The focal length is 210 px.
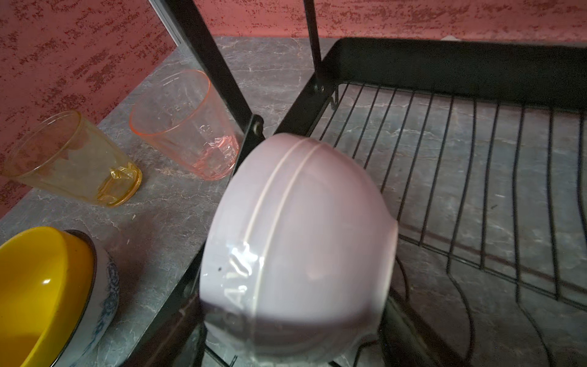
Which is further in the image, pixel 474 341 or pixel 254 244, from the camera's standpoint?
pixel 474 341

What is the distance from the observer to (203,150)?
0.203 m

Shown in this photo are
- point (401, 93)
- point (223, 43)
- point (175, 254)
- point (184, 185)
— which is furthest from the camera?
point (223, 43)

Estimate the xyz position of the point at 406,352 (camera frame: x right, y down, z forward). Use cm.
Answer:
(4.2, 5.9, 7.4)

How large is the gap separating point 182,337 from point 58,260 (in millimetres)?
156

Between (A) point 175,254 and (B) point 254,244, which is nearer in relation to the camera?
(B) point 254,244

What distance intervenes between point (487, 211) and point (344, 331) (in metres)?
0.165

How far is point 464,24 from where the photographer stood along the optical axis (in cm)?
28.3

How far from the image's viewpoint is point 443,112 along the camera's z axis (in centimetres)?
21.2

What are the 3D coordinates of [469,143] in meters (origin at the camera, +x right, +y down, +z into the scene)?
(0.166, -0.030, 0.190)

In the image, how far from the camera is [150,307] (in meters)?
0.194

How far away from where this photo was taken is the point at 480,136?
19.1 cm

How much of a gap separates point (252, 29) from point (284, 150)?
45.9cm

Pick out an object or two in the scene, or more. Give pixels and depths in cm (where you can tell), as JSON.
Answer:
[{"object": "amber tumbler", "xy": [72, 159], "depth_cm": 20.5}, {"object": "lilac bowl", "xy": [302, 222], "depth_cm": 7.1}, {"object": "blue-white patterned bowl", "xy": [106, 286], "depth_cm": 16.7}, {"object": "pink tumbler", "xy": [187, 127], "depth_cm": 17.7}, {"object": "yellow bowl", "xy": [41, 286]}]

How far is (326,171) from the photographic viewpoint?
83 mm

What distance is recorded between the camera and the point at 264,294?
67 mm

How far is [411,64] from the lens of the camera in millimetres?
183

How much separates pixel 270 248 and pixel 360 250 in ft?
0.106
